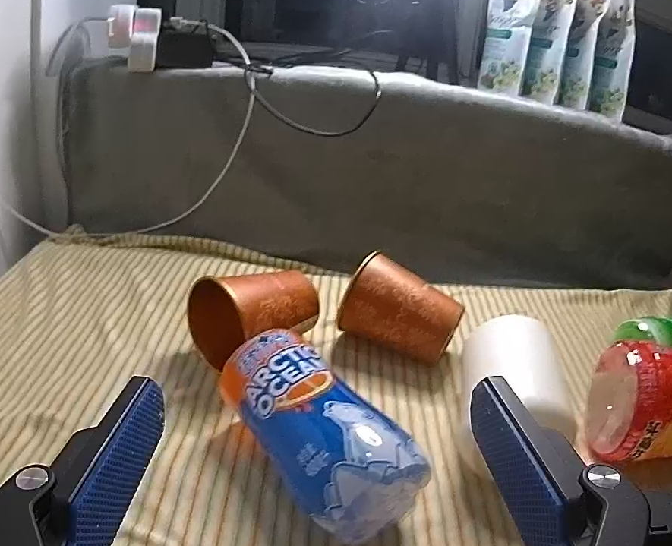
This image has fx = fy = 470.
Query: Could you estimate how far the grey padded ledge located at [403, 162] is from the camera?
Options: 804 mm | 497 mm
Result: 497 mm
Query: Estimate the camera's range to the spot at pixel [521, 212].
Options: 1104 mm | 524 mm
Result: 524 mm
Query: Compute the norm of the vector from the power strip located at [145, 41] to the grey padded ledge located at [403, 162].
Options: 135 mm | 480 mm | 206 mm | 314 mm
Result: 314 mm
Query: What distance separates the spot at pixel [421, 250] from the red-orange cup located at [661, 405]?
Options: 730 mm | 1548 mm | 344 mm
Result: 344 mm
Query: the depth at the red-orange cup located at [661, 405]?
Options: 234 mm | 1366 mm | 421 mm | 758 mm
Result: 234 mm
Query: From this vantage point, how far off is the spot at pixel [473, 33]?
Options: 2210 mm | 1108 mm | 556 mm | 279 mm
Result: 1108 mm
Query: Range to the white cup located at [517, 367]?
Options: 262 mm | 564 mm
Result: 262 mm
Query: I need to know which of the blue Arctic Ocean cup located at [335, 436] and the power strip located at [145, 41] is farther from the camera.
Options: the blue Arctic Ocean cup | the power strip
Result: the power strip
